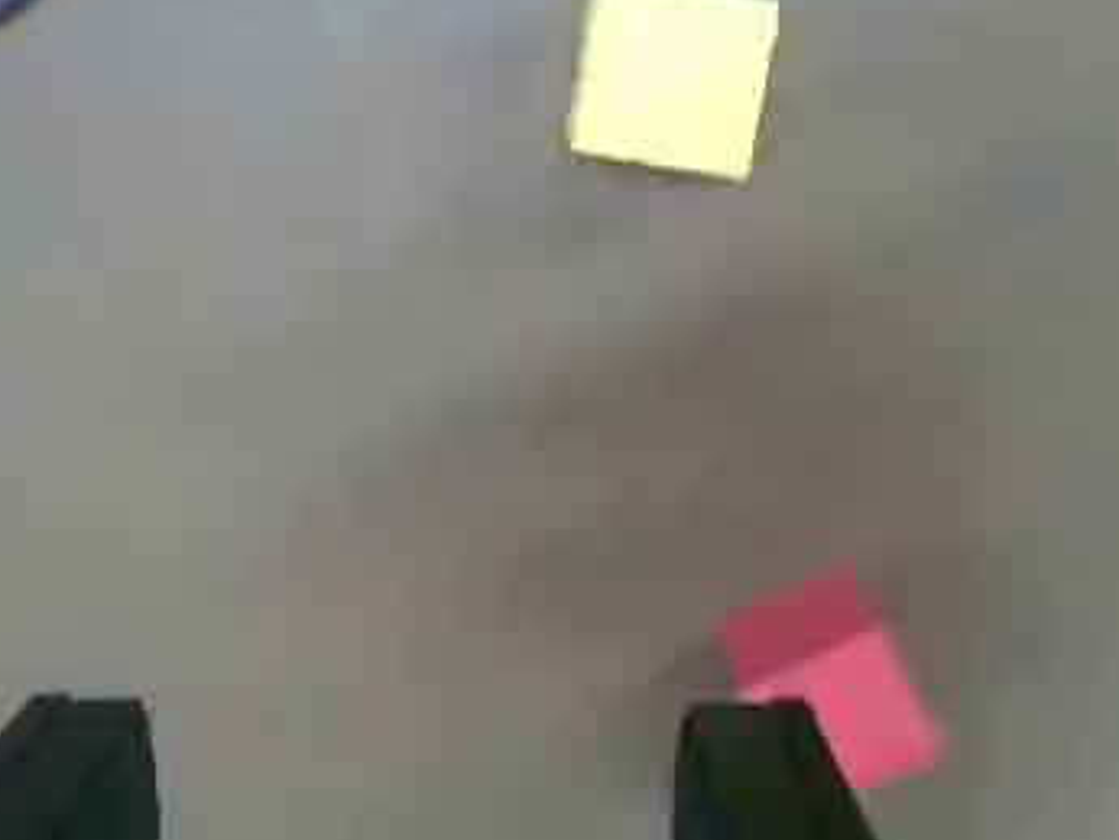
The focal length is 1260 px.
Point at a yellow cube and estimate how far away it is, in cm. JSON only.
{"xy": [669, 95], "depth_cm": 42.8}
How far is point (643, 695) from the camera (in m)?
0.542
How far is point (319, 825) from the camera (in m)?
0.559
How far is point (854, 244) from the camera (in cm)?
49.5
